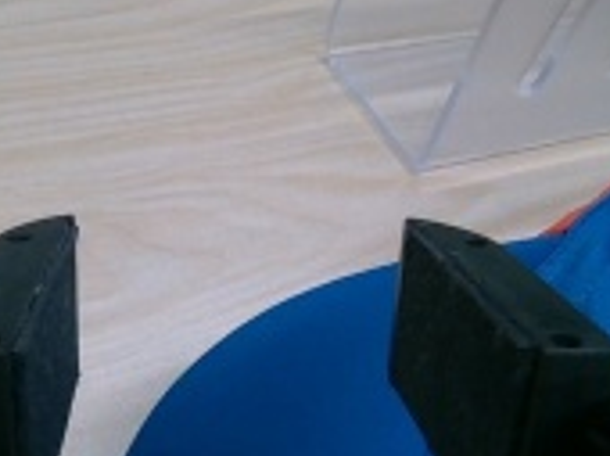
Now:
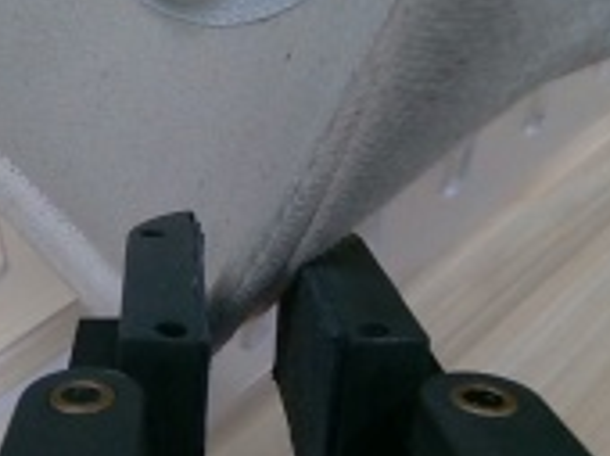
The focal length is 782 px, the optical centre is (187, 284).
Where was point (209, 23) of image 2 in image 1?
out of view
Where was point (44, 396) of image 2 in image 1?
on the gripper
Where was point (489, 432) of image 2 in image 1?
on the gripper
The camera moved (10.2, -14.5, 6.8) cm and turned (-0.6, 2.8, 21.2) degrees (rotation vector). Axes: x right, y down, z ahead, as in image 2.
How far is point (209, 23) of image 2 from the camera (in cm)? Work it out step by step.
Same point in image 1: out of view, so can't triangulate
Depth by eye ~ 16.3 cm
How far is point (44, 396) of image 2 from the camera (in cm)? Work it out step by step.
Same point in image 1: it moves with the camera, so can't triangulate
Depth by eye ~ 7.5 cm
